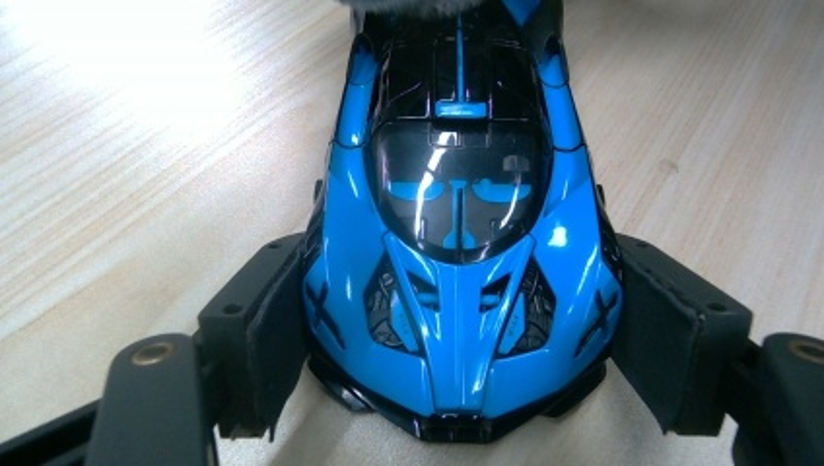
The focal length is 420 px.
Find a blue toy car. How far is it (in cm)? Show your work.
Location: (461, 257)
Endpoints: (308, 237), (602, 211)
Apparent size = sqrt((602 - 308)**2 + (237 - 211)**2) = 295 px
True size ~ 5.9 cm
Distance from the camera = focal length * true size / apparent size = 420 * 5.9 / 295 = 8.4 cm
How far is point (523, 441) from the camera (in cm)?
9.1
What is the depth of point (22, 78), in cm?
15.4
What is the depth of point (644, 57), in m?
0.156
